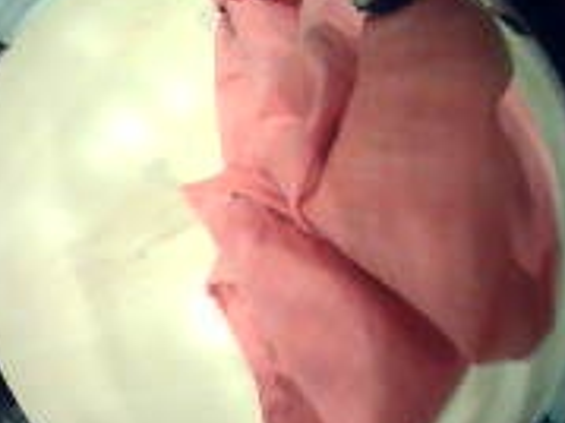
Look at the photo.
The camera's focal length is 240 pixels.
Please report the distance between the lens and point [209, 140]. It's 140 mm away.
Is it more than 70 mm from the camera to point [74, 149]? yep
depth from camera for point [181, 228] 135 mm, roughly.
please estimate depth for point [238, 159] That's 128 mm.
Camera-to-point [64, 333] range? It's about 123 mm away.
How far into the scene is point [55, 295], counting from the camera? 126 mm or so.
